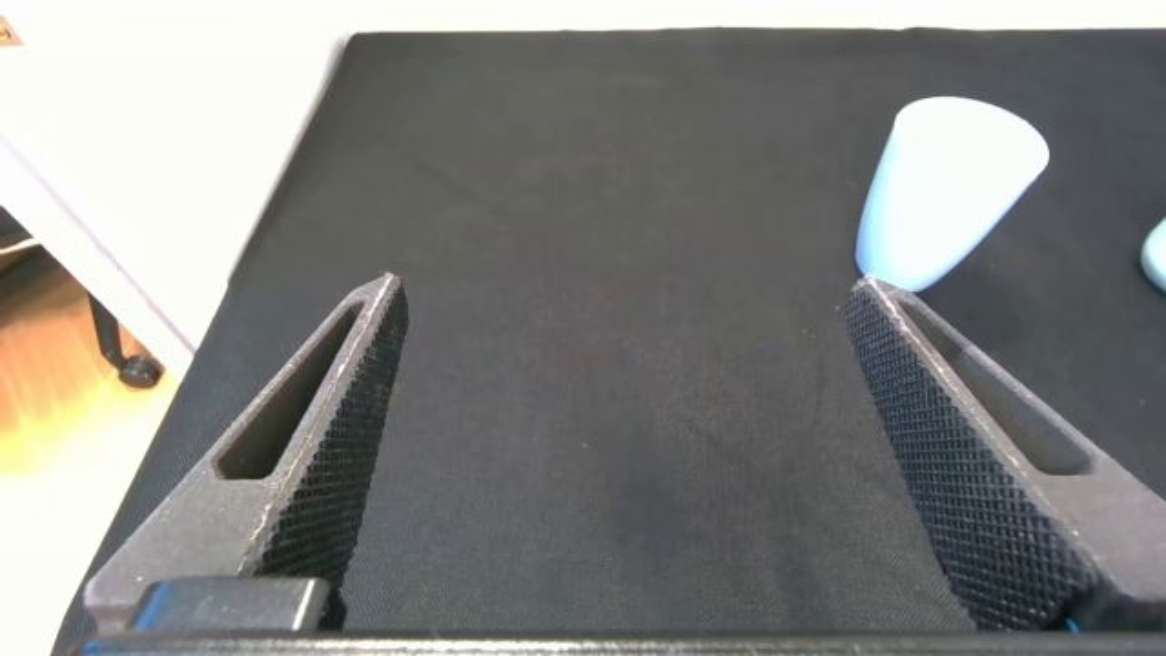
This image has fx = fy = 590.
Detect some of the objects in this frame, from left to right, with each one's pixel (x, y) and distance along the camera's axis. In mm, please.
- black caster wheel: [139, 370], 1253 mm
- light blue object: [950, 168], 311 mm
- light blue object: [1154, 250], 387 mm

